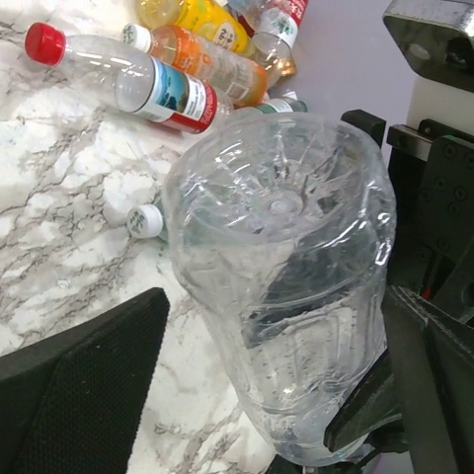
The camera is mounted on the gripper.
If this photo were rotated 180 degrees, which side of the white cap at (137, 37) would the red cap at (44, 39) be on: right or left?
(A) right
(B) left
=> (A) right
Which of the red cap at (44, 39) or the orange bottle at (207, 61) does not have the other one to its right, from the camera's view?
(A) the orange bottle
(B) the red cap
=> (A) the orange bottle
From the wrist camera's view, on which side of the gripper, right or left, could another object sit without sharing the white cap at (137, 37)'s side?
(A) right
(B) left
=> (A) right
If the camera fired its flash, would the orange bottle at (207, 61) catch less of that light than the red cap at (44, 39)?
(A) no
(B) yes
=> (B) yes
